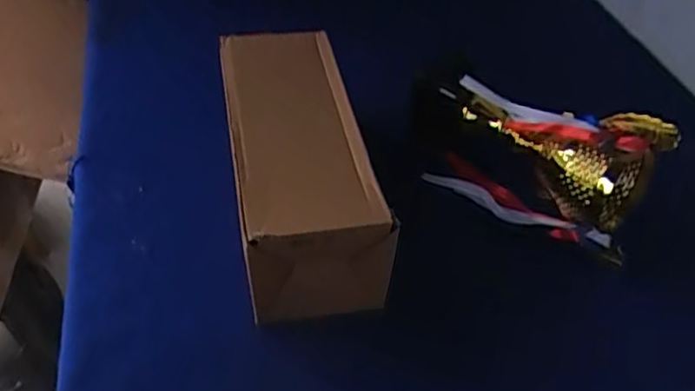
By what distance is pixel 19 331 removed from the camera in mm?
1138

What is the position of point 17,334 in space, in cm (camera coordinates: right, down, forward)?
(-59.3, 24.9, 113.8)

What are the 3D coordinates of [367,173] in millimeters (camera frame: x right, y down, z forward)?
(15, -17, 473)

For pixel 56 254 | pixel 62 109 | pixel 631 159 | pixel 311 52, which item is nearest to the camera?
pixel 631 159

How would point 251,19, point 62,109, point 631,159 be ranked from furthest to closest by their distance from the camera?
1. point 62,109
2. point 251,19
3. point 631,159

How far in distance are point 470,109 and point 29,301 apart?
0.926m

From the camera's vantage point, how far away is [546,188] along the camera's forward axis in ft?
1.815

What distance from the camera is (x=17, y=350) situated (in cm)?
113.5

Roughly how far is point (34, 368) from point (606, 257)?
102.0 centimetres

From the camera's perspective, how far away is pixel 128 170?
58.4cm

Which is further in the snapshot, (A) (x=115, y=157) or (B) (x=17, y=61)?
(B) (x=17, y=61)

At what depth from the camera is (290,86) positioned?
22.09 inches

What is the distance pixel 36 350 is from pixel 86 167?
28.01 inches

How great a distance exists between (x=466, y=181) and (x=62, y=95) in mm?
504

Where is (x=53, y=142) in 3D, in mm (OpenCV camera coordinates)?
(-347, -63, 746)

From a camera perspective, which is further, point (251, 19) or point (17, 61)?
point (17, 61)

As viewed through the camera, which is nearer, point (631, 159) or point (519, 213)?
point (631, 159)

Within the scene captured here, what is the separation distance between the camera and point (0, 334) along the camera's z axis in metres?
1.131

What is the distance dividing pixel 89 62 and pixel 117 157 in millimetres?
166

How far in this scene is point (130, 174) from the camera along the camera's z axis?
1.900 feet

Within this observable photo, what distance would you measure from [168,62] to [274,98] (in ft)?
0.605

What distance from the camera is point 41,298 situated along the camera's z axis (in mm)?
1167

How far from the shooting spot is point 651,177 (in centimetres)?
52.6
